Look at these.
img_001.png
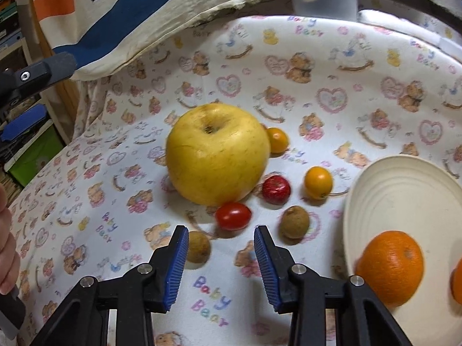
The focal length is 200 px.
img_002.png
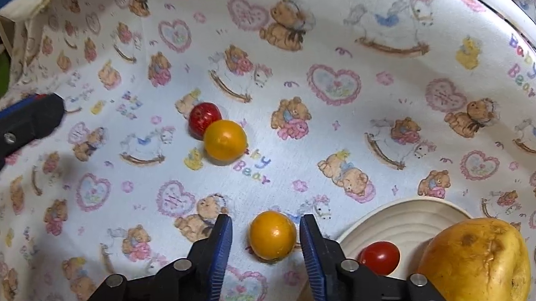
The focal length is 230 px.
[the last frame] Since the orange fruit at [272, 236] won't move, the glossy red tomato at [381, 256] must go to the left in the image to meet it.
